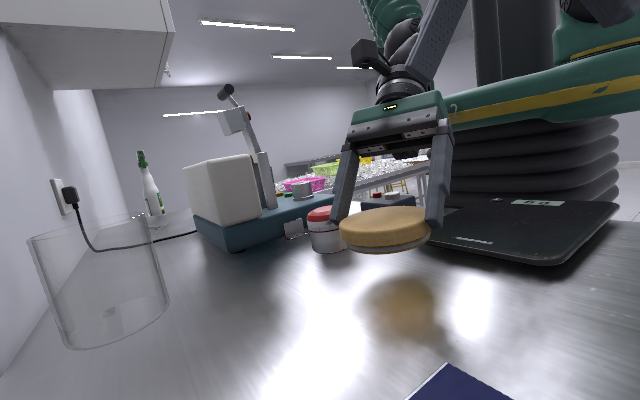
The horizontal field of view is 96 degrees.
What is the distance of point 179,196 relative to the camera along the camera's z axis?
18.439ft

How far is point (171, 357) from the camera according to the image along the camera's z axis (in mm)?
245

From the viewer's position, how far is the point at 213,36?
366.1cm

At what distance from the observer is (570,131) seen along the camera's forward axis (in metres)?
0.527

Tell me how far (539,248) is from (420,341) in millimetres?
166

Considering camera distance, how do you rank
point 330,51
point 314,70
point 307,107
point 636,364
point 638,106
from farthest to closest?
1. point 307,107
2. point 314,70
3. point 330,51
4. point 638,106
5. point 636,364

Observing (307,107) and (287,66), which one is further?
(307,107)

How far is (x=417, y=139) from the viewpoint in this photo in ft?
1.150

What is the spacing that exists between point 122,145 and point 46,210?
5.508 meters

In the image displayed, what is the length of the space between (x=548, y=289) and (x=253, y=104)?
6.695 m

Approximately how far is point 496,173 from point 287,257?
0.474 metres

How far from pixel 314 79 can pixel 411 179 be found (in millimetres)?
3295

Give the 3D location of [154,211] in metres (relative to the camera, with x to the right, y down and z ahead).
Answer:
(-0.644, 0.045, 1.122)

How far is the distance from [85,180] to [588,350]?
1477mm

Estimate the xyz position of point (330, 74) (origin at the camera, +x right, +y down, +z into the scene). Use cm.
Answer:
(24.0, -287.3, 660.0)

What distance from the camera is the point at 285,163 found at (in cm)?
684.3

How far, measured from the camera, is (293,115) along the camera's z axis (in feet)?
22.650

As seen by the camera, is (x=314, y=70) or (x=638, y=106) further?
(x=314, y=70)

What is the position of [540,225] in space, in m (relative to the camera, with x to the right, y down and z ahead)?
(0.256, 0.030, 0.335)

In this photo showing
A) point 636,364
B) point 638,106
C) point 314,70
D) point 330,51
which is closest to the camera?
point 636,364

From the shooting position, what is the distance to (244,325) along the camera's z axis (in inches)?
10.75

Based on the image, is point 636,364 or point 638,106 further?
point 638,106

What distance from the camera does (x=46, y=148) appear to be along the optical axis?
0.683m
